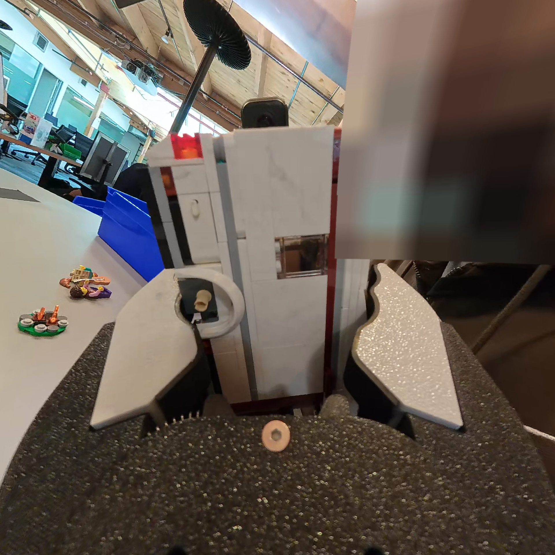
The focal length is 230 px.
The depth of pixel column 133, row 237 is 43 cm.
Pixel column 335, row 377 sits 11 cm from the camera.
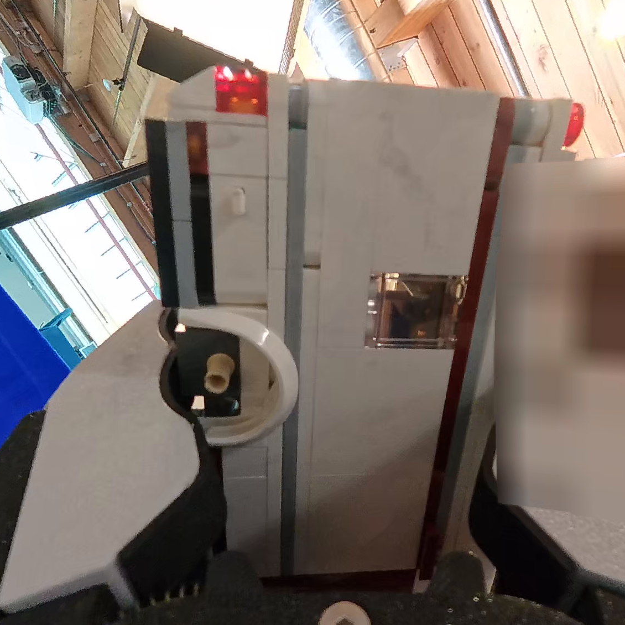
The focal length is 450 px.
The depth of pixel column 301, row 538 is 11 cm.
Pixel column 608, row 89 sits 204 cm from the camera.
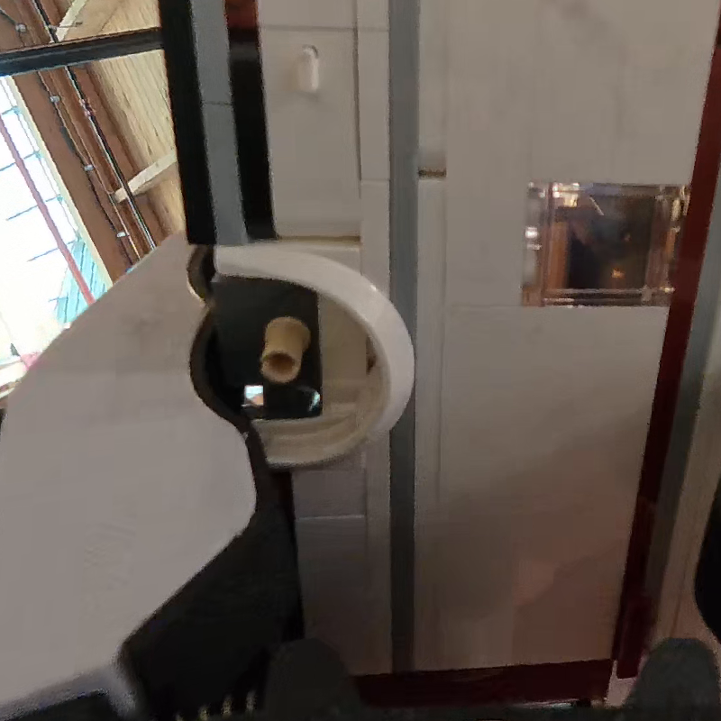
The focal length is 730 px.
The depth of pixel column 129, row 647 is 7 cm.
Pixel column 579, row 324 sits 9 cm from the camera.
